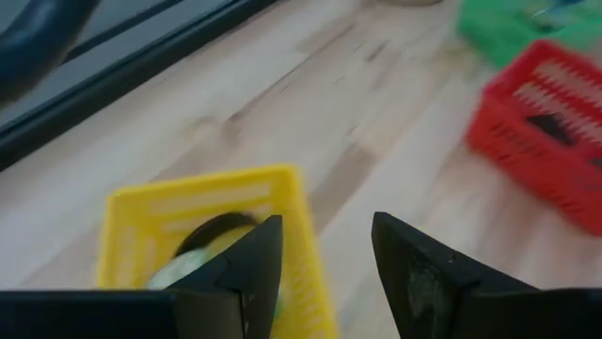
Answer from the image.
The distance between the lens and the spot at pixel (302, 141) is 0.27m.
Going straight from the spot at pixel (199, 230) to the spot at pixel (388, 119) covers 0.19m.
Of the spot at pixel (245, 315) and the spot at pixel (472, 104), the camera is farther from the spot at pixel (472, 104).
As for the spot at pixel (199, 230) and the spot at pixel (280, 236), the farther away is the spot at pixel (199, 230).
